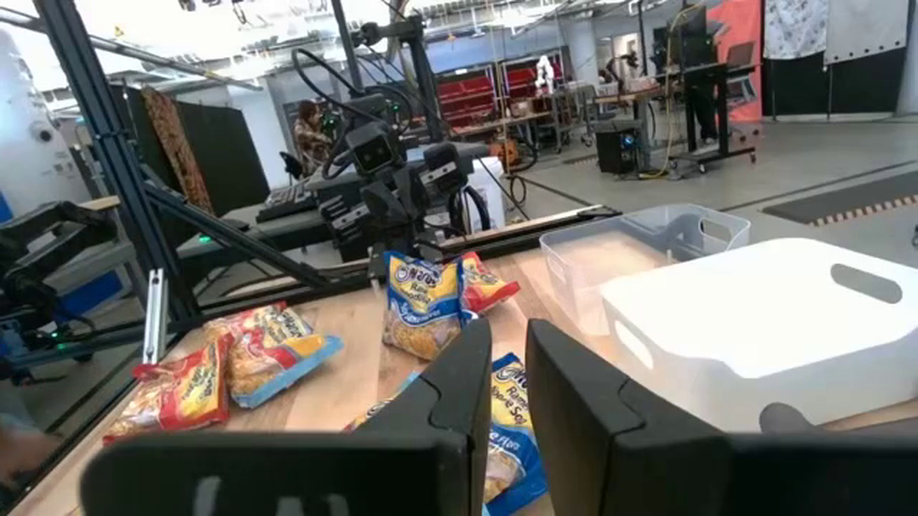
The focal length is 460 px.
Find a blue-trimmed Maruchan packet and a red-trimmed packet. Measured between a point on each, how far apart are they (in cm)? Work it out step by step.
Blue-trimmed Maruchan packet: pixel (425, 317), depth ~ 51.6 cm
Red-trimmed packet: pixel (180, 402), depth ~ 48.2 cm
Offset across the image ~ 27.1 cm
Depth offset = 51.6 - 48.2 = 3.4 cm
Total distance = sqrt(offset across the image**2 + depth offset**2) = sqrt(27.1**2 + 3.4**2) = 27.3 cm
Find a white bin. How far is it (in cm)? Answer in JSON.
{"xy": [776, 321], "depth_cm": 40.3}
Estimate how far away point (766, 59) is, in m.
4.821
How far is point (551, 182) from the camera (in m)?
4.668
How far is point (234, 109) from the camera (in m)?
4.686
